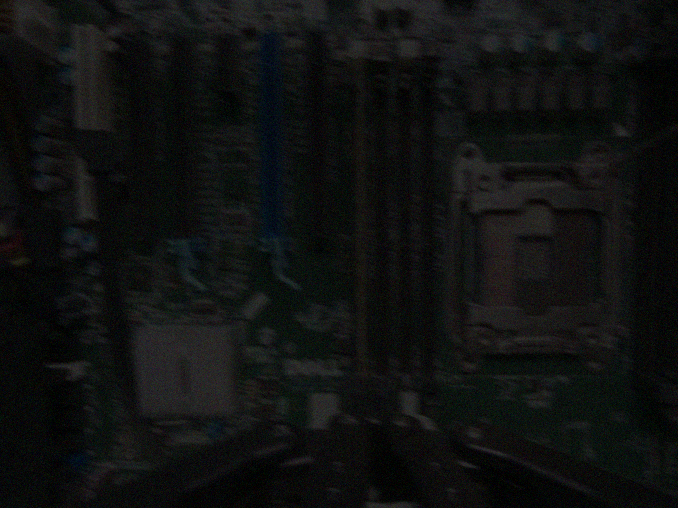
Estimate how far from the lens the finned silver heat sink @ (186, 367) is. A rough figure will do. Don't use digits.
One hundred ninety millimetres.
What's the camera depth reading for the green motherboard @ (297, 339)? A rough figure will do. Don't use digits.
One hundred ninety-four millimetres.
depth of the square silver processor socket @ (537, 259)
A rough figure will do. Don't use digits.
One hundred eighty-four millimetres.
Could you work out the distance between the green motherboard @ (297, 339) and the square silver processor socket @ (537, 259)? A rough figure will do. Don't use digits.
One hundred fourteen millimetres.
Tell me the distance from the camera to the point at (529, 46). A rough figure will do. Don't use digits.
One hundred eighty-two millimetres.
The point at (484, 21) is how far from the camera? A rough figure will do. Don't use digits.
One hundred eighty-four millimetres.
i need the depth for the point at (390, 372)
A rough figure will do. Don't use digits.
One hundred eighty-nine millimetres.
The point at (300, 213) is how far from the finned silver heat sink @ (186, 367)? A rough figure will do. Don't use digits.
Eighty-eight millimetres.
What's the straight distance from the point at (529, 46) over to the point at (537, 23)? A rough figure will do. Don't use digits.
Eleven millimetres.
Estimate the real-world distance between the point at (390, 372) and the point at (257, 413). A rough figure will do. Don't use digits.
Sixty-five millimetres.
